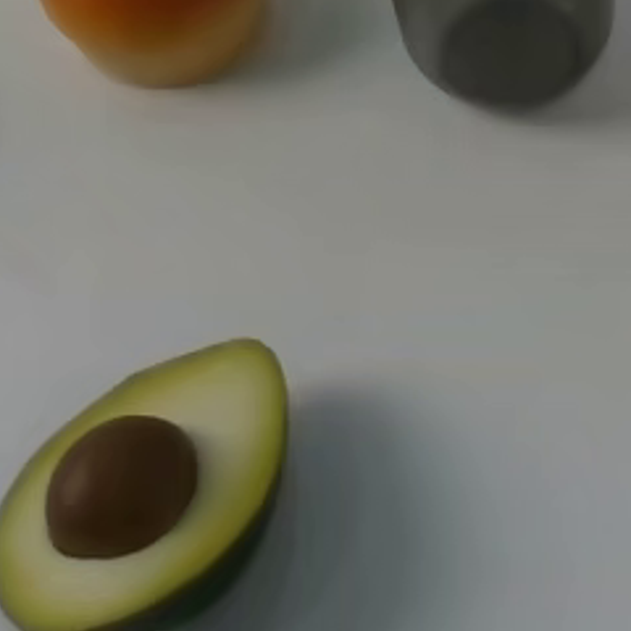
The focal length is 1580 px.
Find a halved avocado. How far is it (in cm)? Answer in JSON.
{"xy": [140, 495], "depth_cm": 37.3}
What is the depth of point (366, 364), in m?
0.434
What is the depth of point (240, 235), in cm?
45.7
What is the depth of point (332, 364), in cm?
43.5
